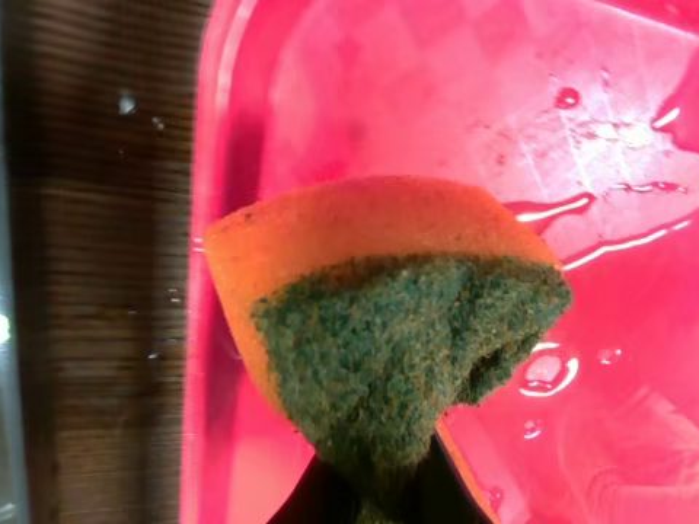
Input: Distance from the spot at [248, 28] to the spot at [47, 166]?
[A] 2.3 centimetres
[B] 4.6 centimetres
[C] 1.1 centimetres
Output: B
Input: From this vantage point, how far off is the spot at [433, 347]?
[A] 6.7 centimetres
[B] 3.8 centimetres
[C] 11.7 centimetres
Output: A
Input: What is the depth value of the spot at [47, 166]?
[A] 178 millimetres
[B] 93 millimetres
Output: B
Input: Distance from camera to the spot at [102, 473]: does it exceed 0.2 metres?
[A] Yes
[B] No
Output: B
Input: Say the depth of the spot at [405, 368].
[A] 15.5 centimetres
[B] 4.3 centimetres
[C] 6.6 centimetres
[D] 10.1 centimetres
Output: C
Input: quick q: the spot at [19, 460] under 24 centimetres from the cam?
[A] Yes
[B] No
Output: A
